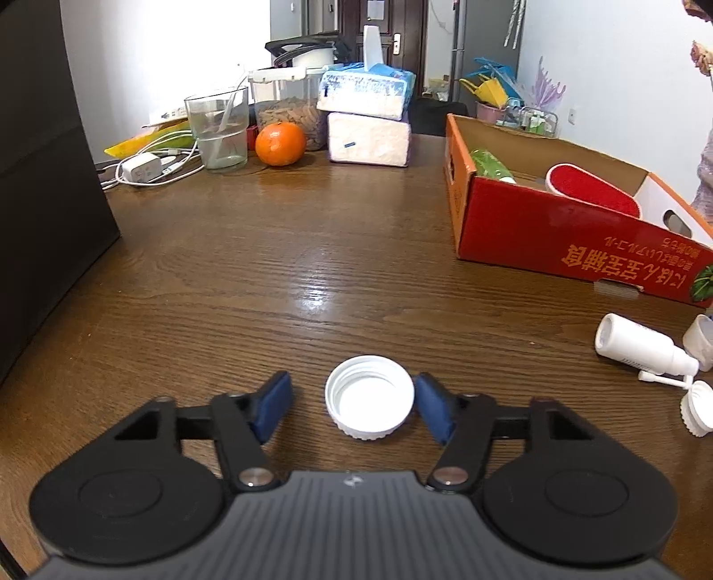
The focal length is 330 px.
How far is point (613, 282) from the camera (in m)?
0.233
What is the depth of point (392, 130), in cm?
36.0
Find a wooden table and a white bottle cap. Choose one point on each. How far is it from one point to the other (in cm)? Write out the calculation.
Wooden table: at (311, 267), depth ≈ 24.1 cm
White bottle cap: at (369, 395), depth ≈ 14.9 cm
Difference across the image ≈ 7.7 cm
Depth difference = 24.1 - 14.9 = 9.2 cm
Total distance = sqrt(difference across the image^2 + depth difference^2) = sqrt(7.7^2 + 9.2^2) = 12.0 cm
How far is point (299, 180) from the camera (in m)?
0.357
